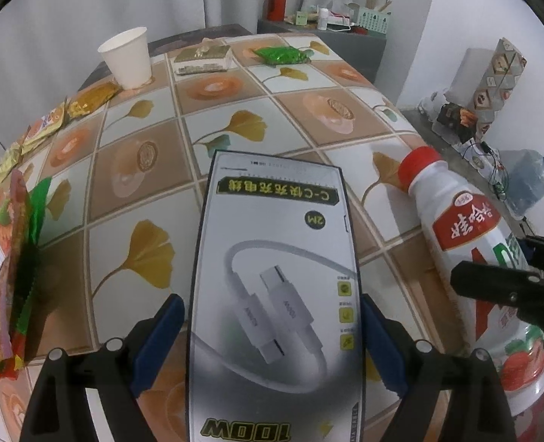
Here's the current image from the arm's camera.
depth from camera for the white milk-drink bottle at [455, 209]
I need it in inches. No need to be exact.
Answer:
Somewhere near 4 inches.
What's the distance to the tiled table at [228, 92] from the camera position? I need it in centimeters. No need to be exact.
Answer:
The depth is 24 centimeters.
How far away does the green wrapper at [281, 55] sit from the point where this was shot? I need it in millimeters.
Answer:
I'd say 266 millimeters.
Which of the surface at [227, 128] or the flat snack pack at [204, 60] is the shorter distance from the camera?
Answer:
Looks like the surface at [227, 128].
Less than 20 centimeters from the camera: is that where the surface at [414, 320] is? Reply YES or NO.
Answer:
YES
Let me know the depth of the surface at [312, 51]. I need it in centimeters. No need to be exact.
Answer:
Estimated at 32 centimeters.
